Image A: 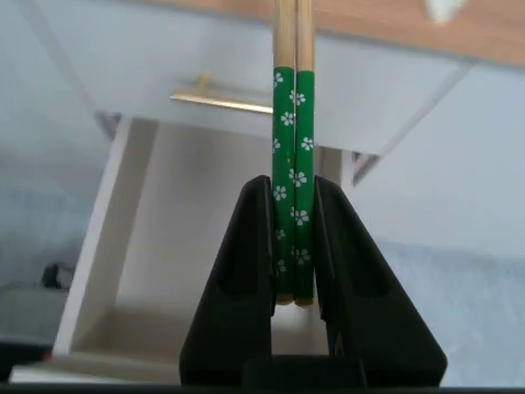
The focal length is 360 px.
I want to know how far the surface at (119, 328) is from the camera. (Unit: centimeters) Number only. 58.0
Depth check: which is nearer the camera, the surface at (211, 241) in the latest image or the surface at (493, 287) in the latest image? surface at (211, 241) in the latest image
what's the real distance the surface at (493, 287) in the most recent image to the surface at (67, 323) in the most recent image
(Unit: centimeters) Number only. 106.3
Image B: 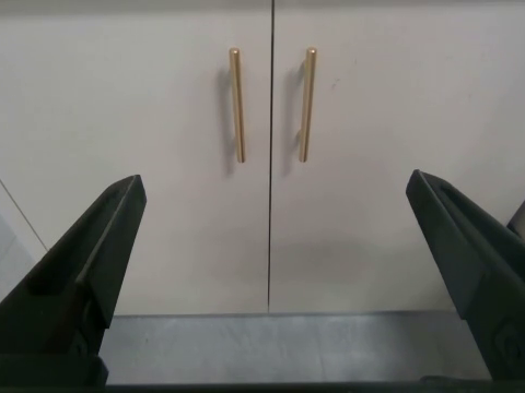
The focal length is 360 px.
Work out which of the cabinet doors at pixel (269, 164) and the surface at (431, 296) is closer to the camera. cabinet doors at pixel (269, 164)
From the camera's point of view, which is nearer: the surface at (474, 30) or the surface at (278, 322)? surface at (474, 30)
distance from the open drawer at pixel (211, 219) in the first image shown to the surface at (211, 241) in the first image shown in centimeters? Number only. 4.2
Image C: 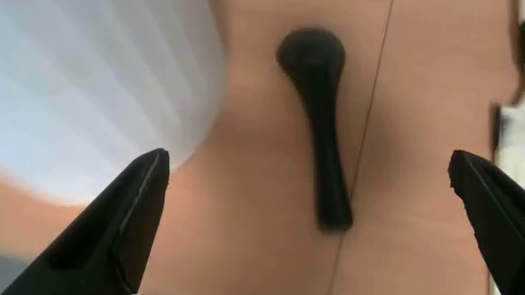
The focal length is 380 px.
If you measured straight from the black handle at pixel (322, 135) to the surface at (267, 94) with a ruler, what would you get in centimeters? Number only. 4.8
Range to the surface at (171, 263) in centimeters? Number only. 21.1
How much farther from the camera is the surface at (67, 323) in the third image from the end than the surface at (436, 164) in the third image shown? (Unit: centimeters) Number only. 23.7
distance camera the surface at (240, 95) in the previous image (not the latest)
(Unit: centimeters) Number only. 38.6
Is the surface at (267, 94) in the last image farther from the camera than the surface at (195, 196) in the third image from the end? No
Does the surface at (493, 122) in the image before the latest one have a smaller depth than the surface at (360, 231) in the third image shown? No
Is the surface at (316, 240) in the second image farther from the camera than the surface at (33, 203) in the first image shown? No
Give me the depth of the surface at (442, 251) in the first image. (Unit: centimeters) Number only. 102.2
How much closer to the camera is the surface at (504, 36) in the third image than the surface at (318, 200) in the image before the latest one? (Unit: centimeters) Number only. 27.7
